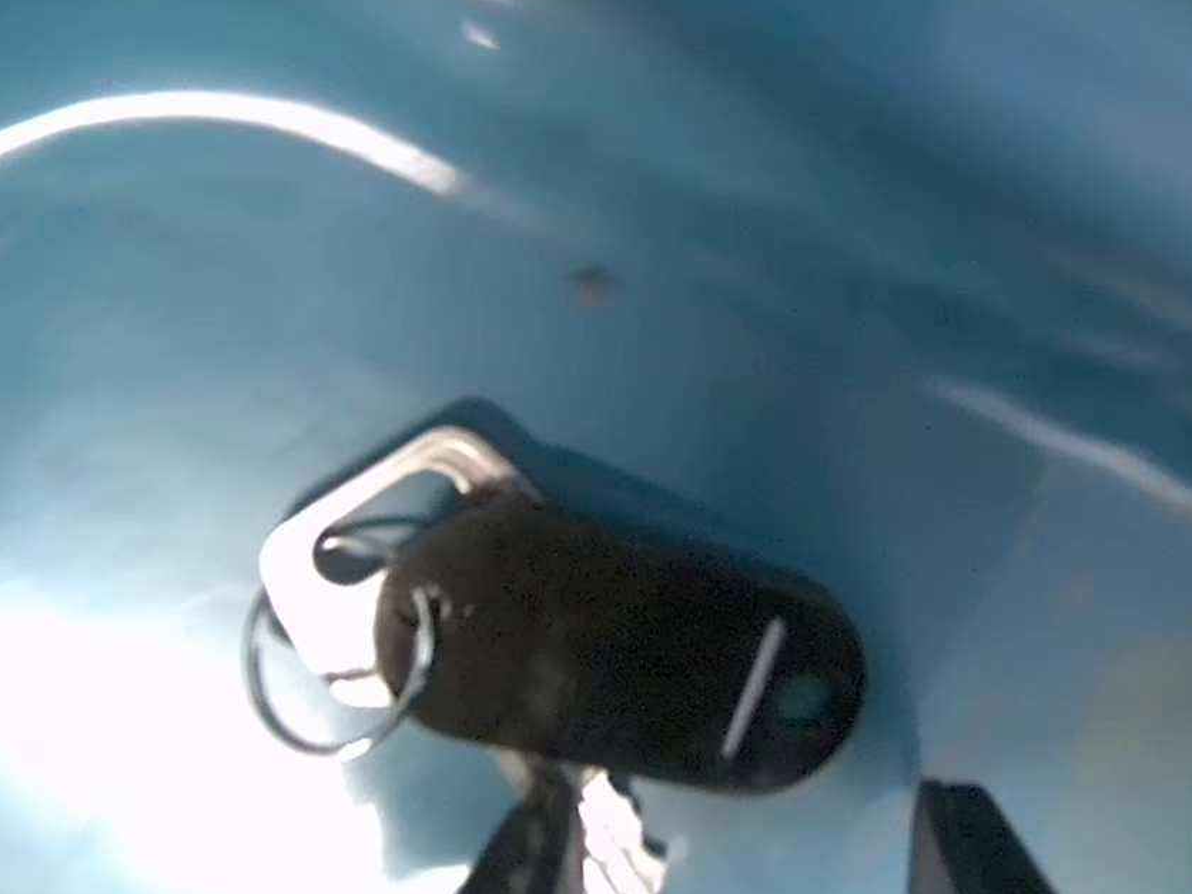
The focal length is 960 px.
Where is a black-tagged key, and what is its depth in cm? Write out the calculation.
Pixel: (619, 652)
Edges: (384, 591), (859, 710)
Size in the image = sqrt((859 - 384)**2 + (710 - 591)**2) = 490 px
Real size ~ 4.9 cm
Depth = focal length * real size / size in the image = 960 * 4.9 / 490 = 9.6 cm
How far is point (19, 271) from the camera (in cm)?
8.3
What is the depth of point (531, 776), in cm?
9.5
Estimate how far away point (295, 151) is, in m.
0.085
